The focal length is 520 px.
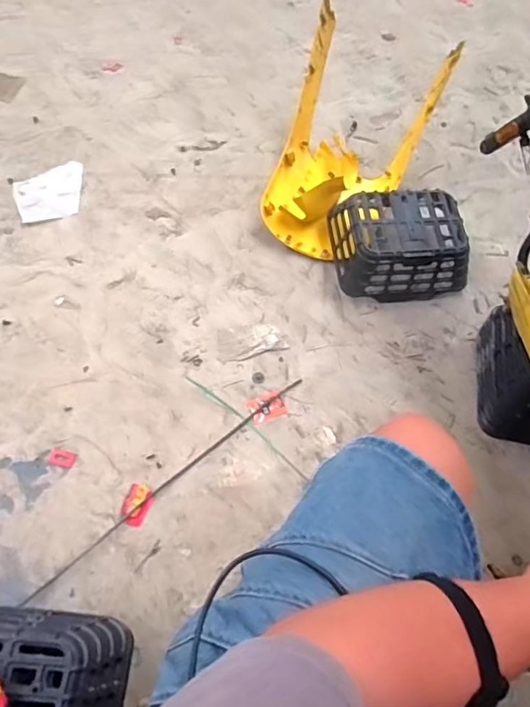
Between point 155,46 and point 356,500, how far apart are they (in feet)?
5.982

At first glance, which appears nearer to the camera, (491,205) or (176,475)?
(176,475)

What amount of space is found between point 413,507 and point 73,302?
971 millimetres

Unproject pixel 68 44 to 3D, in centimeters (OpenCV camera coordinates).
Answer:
(-66.1, -104.0, 172.5)

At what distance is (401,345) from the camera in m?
1.164

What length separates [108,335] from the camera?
1.157 meters

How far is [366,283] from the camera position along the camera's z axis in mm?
1168

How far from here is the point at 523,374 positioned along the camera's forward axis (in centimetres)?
93.2

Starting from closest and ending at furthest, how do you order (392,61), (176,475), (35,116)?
(176,475), (35,116), (392,61)

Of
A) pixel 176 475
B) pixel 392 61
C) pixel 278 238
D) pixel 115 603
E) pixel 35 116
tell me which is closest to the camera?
pixel 115 603

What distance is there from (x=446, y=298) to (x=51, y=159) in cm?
113.4

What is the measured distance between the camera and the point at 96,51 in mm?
1724

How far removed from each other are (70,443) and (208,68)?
52.47 inches

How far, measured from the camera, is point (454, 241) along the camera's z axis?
114.2cm

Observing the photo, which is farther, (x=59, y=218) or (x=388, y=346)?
(x=59, y=218)

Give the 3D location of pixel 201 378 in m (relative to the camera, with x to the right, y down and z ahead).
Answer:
(-0.131, 0.051, 1.104)

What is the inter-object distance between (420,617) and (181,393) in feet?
2.539

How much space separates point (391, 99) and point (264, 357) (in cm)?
104.4

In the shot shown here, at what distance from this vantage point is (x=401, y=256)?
114.4 cm

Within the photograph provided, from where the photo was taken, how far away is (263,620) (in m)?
0.427

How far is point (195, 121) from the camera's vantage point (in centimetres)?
155.6

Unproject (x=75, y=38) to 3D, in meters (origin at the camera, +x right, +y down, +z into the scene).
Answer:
(-0.645, -1.072, 1.745)

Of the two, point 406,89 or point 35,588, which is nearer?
point 35,588
